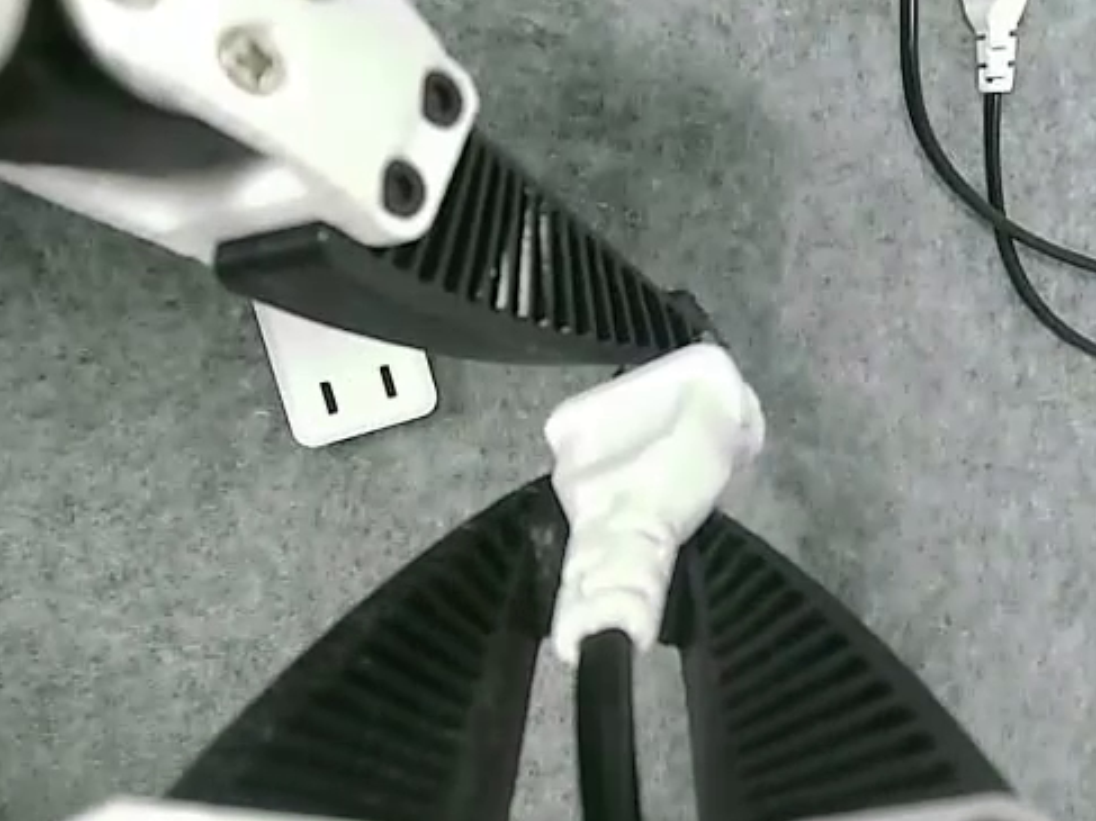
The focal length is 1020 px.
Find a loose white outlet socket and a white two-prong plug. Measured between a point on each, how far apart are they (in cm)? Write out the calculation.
Loose white outlet socket: at (347, 381), depth ≈ 21.8 cm
White two-prong plug: at (649, 448), depth ≈ 12.6 cm
Gap in the image plane ≈ 6.5 cm
Depth gap = 21.8 − 12.6 = 9.2 cm
Total distance = √(gap in the image plane² + depth gap²) = √(6.5² + 9.2²) = 11.3 cm
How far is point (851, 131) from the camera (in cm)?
27.4
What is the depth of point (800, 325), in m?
0.271
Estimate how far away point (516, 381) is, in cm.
24.9
